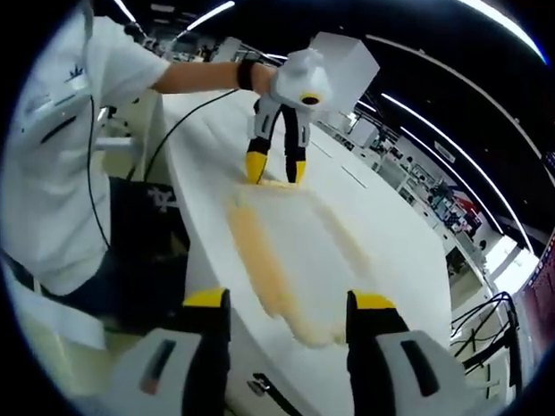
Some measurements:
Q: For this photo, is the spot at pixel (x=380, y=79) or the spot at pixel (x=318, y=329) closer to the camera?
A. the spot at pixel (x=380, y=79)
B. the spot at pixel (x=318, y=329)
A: B
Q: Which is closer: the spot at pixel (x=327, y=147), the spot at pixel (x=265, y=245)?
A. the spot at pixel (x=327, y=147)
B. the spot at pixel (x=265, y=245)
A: B
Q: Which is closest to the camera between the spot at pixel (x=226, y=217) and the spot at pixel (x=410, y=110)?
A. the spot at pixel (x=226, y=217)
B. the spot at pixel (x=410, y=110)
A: A
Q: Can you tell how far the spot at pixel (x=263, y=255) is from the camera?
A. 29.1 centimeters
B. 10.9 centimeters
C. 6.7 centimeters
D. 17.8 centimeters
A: D
